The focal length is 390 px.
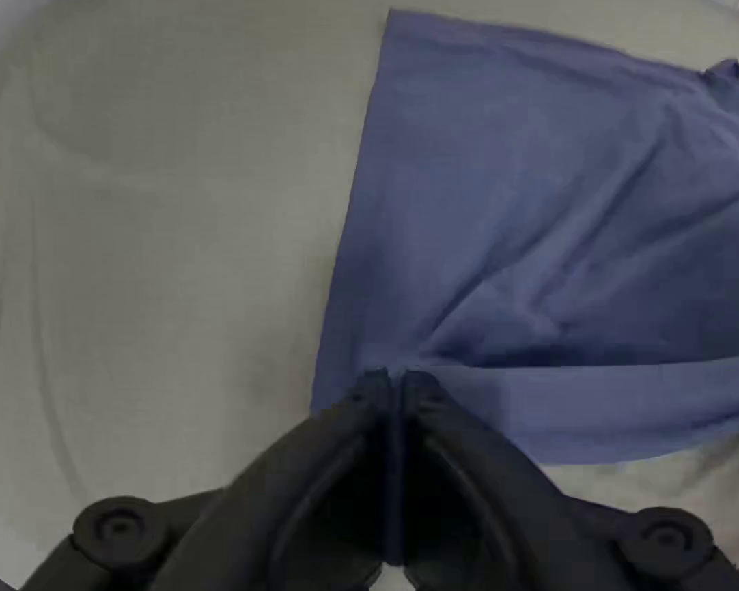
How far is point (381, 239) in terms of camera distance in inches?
9.05

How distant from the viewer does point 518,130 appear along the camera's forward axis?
0.264 metres

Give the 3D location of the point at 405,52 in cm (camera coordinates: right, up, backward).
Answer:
(3.2, 22.6, -31.2)

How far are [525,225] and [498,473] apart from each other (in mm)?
190

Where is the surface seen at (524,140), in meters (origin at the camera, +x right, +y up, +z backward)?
(0.118, 0.115, -0.260)

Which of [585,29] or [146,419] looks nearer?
[146,419]

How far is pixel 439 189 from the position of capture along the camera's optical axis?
0.244 meters

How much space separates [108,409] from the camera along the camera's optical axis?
7.53 inches

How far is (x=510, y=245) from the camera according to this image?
221 mm

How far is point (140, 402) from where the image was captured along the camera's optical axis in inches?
7.62

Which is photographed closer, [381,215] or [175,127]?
[381,215]

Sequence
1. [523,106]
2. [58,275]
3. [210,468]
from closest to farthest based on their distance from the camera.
[210,468], [58,275], [523,106]

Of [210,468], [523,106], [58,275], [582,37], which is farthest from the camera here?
[582,37]

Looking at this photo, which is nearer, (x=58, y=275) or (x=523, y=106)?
(x=58, y=275)

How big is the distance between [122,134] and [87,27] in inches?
14.79

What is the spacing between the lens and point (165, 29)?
1.219 ft

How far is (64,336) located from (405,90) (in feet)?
1.048

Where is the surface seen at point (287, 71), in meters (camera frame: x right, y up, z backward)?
(-0.080, 0.202, -0.310)

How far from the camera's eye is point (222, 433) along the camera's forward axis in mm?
189

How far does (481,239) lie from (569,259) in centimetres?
5.6

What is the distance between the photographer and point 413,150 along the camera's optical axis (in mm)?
260

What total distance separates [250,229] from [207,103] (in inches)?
5.97

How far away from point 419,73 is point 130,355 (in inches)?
12.33
